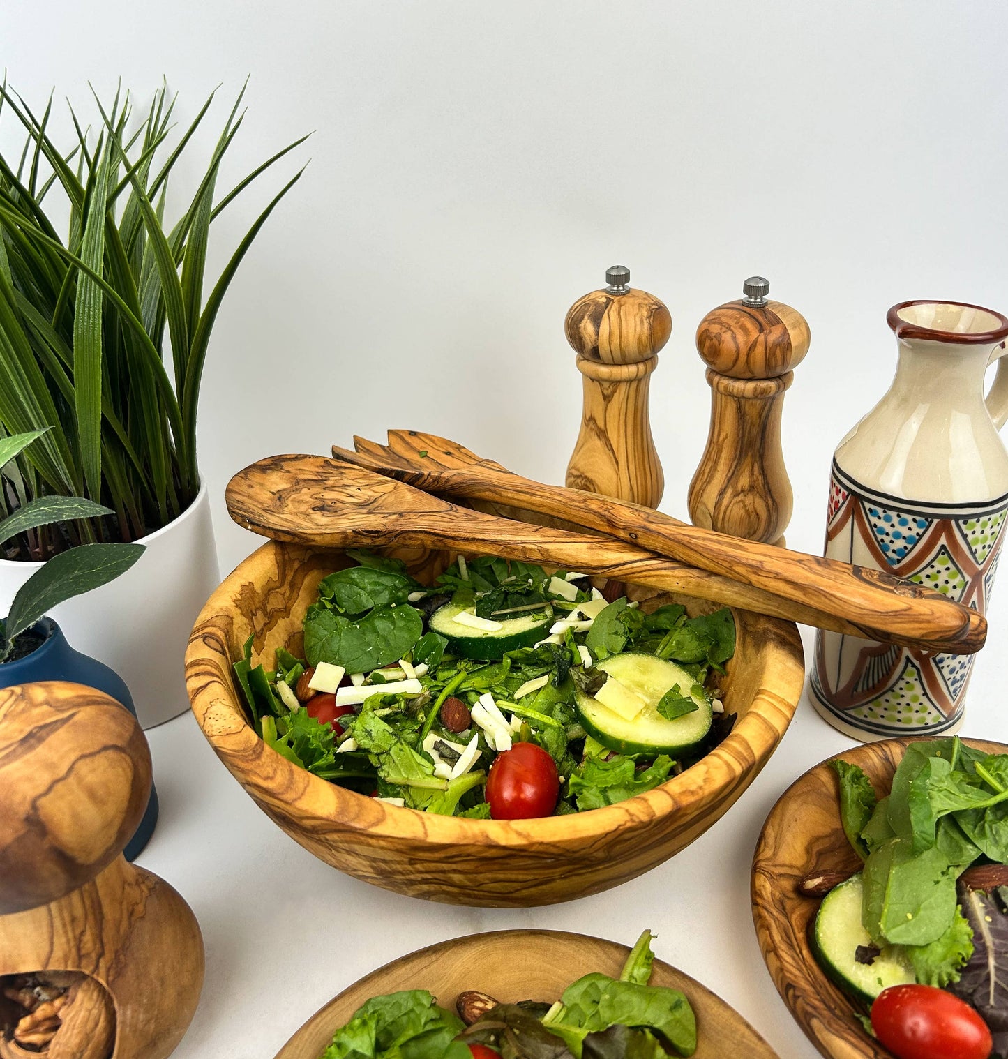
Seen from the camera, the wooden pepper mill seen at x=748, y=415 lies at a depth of 0.660 metres.
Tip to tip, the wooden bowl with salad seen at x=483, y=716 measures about 0.229 metres.
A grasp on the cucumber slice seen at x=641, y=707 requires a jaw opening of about 0.052 metres.
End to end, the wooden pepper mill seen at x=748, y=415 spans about 0.114 metres.
